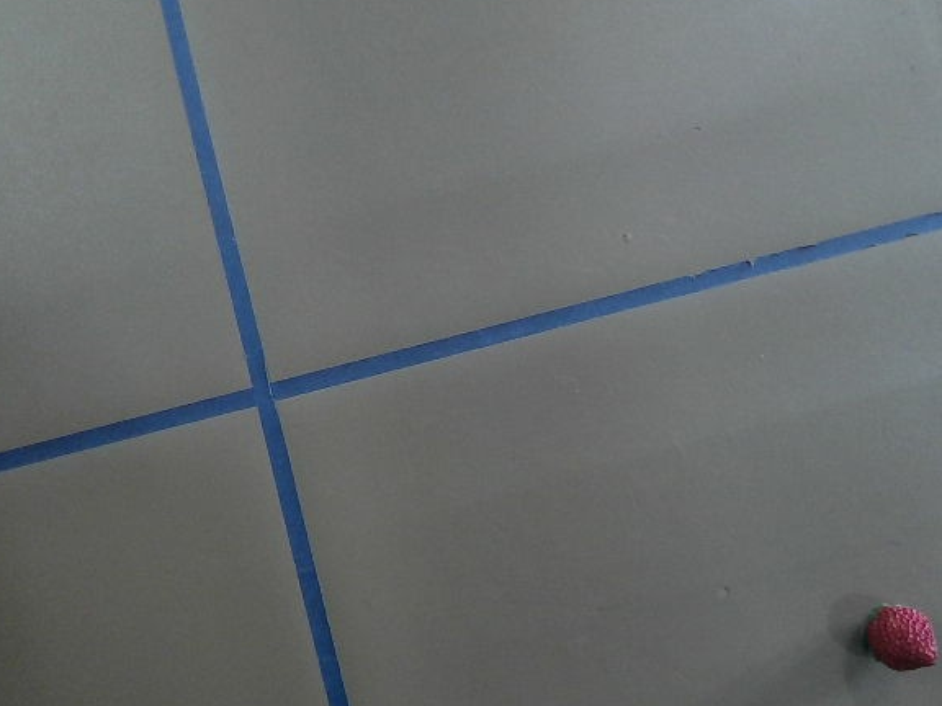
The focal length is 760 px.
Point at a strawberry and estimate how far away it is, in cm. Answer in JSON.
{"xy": [900, 633], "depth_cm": 36.8}
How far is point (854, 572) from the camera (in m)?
0.393
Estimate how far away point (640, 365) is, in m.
0.399
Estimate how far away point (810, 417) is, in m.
0.398
